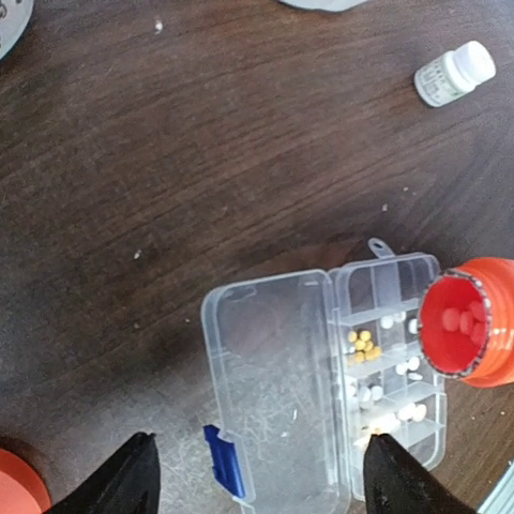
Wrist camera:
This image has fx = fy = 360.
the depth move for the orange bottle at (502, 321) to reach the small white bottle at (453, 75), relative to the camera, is farther
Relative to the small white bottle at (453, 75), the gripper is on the left.
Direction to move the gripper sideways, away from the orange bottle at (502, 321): left.
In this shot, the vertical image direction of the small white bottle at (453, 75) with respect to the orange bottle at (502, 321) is up.
